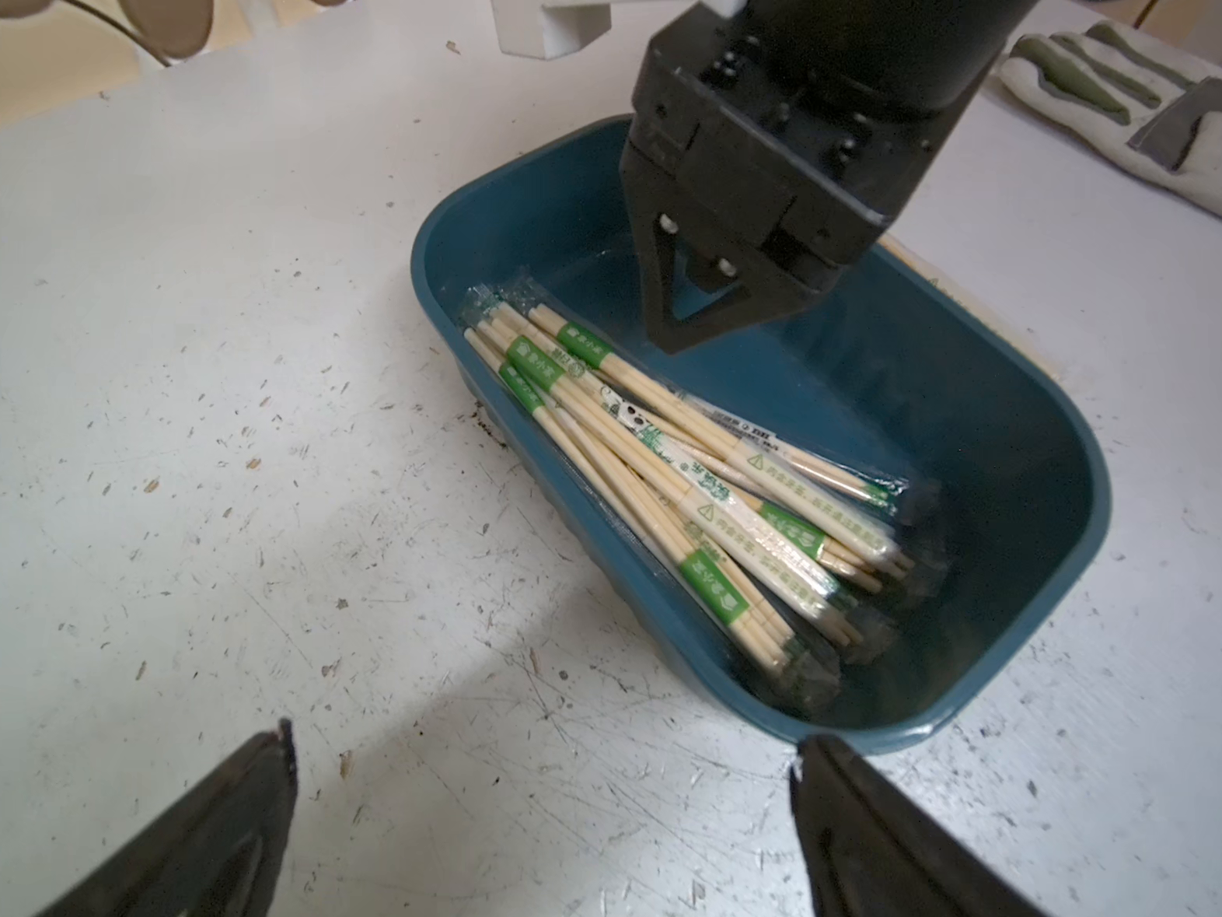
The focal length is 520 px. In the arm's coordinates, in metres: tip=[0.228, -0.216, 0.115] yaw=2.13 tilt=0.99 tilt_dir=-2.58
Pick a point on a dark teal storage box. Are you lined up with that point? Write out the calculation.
Dark teal storage box: at (903, 390)
Where the gripper would land if it went straight down: (546, 771)
Gap right in the picture ≈ 0.157 m
Gap up in the picture ≈ 0.136 m
Picture right, in the arm's axes = (cos(yaw), sin(yaw)) = (cos(2.13), sin(2.13)) = (-0.531, 0.848)
Picture up, in the arm's axes = (-sin(yaw), cos(yaw)) = (-0.848, -0.531)
Move = gap right * picture right + gap up * picture up = 0.157 * (-0.531, 0.848) + 0.136 * (-0.848, -0.531) = (-0.199, 0.061) m
Goal = tip + move = (0.228, -0.216) + (-0.199, 0.061) = (0.029, -0.155) m
Distance to move = sqrt((-0.199)^2 + 0.061^2) = 0.208 m
Lined up (within 0.02 m)? 0.208 >= 0.02, so no
